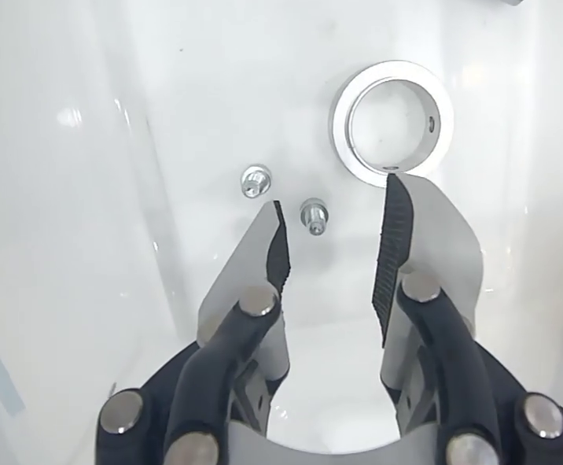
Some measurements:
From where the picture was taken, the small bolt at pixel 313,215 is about 7 in away.
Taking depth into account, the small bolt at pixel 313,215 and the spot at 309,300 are 2 in apart.
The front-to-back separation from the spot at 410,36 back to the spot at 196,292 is 2 in.
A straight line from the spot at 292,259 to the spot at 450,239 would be 4 in long.
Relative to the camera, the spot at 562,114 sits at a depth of 6 in.
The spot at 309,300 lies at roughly 8 in from the camera.
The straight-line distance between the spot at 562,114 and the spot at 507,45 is 2 in.
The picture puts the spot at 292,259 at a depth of 7 in.
